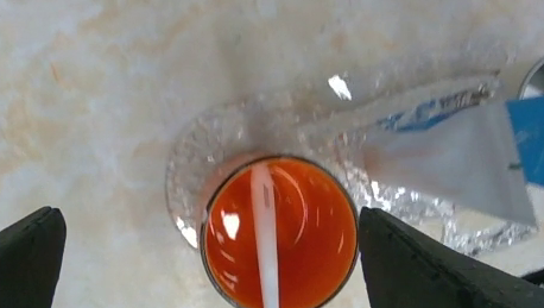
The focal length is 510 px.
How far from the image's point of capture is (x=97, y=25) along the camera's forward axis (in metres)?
0.335

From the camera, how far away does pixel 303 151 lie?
37.0cm

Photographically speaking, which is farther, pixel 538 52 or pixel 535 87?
pixel 538 52

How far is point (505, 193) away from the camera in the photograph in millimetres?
221

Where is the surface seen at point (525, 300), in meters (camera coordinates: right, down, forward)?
(0.040, 0.023, 0.087)

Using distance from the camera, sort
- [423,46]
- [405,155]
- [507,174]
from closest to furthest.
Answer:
1. [507,174]
2. [405,155]
3. [423,46]

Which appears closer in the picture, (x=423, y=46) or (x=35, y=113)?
(x=35, y=113)

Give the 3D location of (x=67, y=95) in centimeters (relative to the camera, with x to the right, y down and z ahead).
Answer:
(-13.9, -3.9, 33.3)

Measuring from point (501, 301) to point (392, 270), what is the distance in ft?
0.137

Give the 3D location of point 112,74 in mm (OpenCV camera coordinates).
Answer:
(-109, -54, 339)

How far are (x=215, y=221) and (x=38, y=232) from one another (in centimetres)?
15.8

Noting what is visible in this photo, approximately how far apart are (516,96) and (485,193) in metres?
0.101

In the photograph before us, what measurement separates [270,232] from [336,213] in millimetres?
41

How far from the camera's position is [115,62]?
0.339 meters

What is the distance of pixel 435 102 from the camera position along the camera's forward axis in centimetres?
30.2

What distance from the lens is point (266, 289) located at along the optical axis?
0.282 metres

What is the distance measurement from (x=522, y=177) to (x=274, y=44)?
196mm

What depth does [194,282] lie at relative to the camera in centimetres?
35.9

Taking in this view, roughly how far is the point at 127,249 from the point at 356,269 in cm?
16.6

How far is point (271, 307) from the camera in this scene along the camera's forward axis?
0.275 metres

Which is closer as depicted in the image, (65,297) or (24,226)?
(24,226)

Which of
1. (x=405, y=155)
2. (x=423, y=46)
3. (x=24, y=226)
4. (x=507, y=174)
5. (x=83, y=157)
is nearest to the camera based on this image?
(x=24, y=226)

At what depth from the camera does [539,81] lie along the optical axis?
12.45 inches
